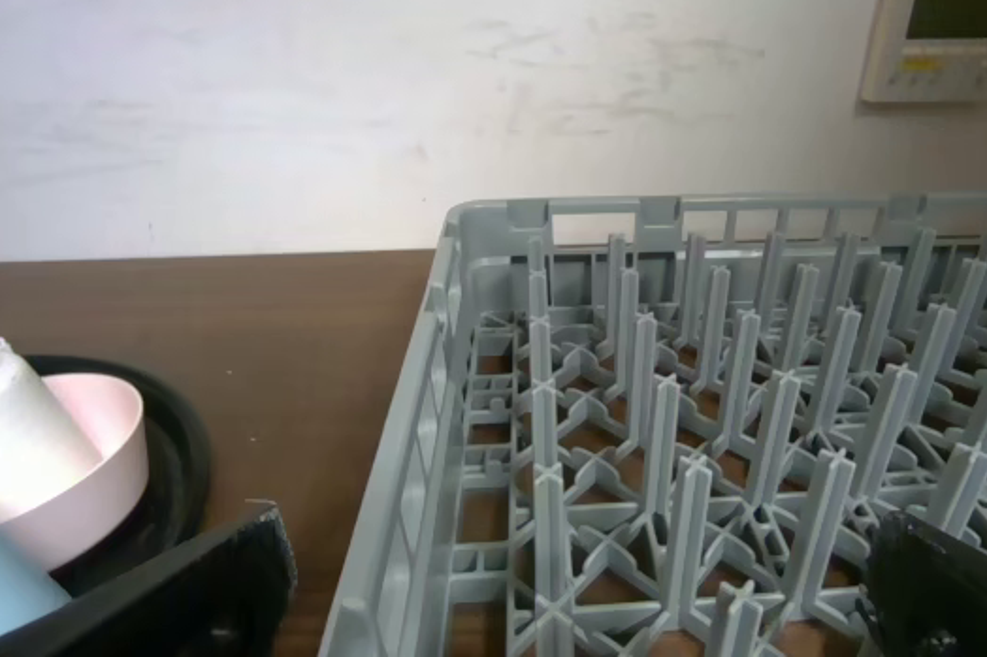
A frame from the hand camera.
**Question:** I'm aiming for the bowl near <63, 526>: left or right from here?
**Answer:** left

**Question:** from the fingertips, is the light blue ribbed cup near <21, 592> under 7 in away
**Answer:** no

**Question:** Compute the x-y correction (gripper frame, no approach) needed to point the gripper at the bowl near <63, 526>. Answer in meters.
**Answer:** left by 0.228, down by 0.124

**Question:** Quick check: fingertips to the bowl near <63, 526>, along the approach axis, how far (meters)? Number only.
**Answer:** 0.130

